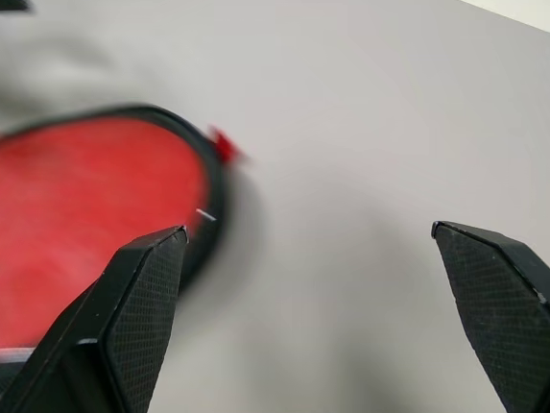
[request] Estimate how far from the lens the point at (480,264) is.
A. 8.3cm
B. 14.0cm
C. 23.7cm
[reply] A.
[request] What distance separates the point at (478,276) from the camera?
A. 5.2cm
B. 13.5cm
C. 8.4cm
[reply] C.
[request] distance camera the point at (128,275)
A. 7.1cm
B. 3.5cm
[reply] A.
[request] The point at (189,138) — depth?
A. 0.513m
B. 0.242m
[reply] B.
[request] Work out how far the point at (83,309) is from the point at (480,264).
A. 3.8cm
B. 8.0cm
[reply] B.
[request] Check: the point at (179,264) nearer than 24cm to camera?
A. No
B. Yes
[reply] B.
